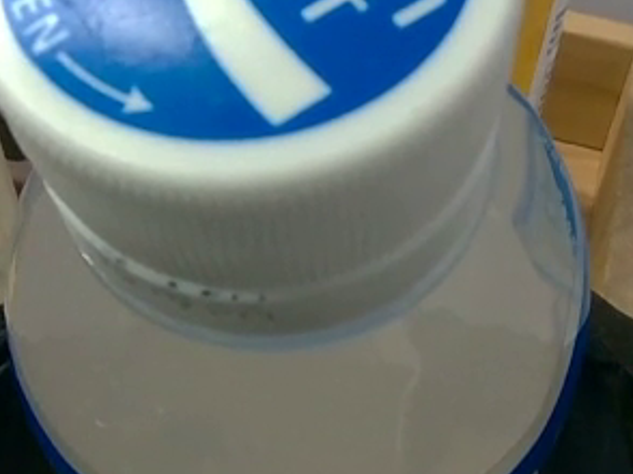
**does the camera sit more than 39mm from the surface at (515, 451)
True or false?**
True

**Estimate depth: the surface at (46, 363). Use millimeters. No need to be exact.**
Close to 90mm.

**I'm trying to tell which is farther from the camera, the surface at (470, 319) or the surface at (584, 102).**
The surface at (584, 102) sits farther back.

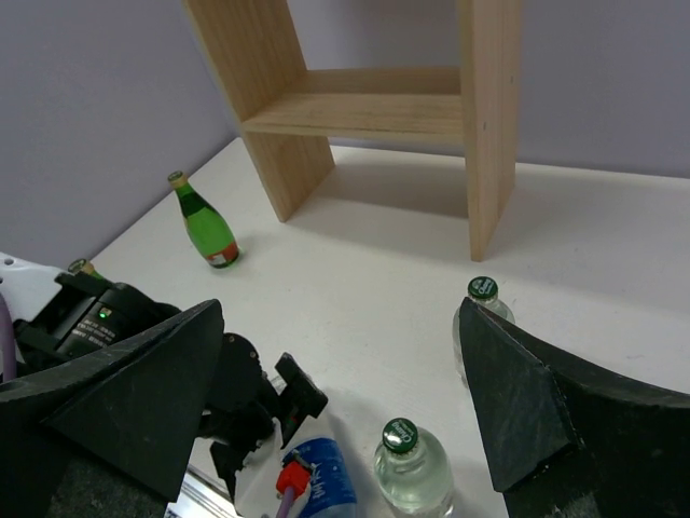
**does the camera sit more than 100mm from the surface at (102, 433)
True or false?**
False

**Estimate depth: the surface at (537, 493). Use millimeters. No need to be exact.**
Close to 84mm.

**I'm trying to tell which is farther from the camera, the surface at (629, 367) or the surface at (26, 119).**
The surface at (26, 119) sits farther back.

